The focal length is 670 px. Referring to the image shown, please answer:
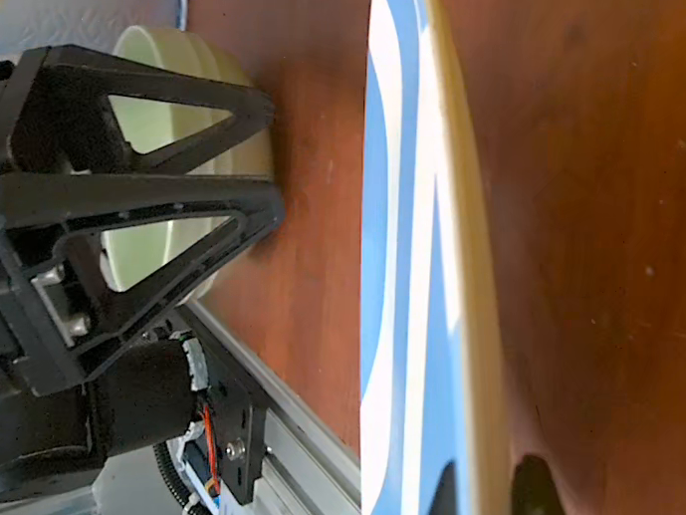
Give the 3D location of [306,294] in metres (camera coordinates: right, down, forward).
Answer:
(-0.017, 0.016, 0.406)

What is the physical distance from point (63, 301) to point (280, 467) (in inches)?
9.77

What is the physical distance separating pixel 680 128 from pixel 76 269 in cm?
18.7

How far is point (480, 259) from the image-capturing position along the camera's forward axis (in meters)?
0.08

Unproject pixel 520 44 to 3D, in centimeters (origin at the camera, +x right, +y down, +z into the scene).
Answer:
(6.5, -7.4, 23.5)

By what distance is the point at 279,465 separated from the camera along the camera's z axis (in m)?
0.46

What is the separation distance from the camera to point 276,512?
0.45m

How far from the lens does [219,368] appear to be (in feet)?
1.63

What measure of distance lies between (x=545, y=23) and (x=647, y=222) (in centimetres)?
7.7

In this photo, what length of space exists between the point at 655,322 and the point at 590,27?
0.09 meters

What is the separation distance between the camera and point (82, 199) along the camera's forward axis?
217mm

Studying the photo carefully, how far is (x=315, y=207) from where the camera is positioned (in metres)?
0.39

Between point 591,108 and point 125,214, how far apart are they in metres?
0.15

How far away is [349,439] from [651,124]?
239 mm

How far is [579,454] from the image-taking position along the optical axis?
0.23 m

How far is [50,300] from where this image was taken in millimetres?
232

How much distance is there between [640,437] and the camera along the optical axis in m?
0.21

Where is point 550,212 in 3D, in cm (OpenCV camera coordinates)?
(7.4, -1.4, 23.1)
